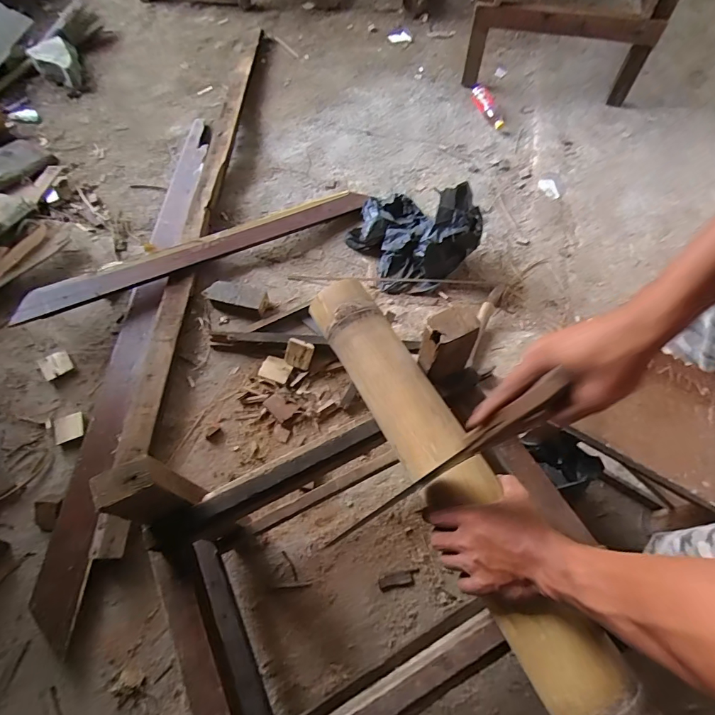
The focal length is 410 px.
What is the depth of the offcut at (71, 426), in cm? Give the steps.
Edges: (53, 433), (85, 423)
Real size ≈ 7.0 cm
Size in the image = √((85 − 53)² + (433 − 423)²) = 34 px
Distance = focal length × real size / size in the image = 410 × 7.0 / 34 = 84.4 cm
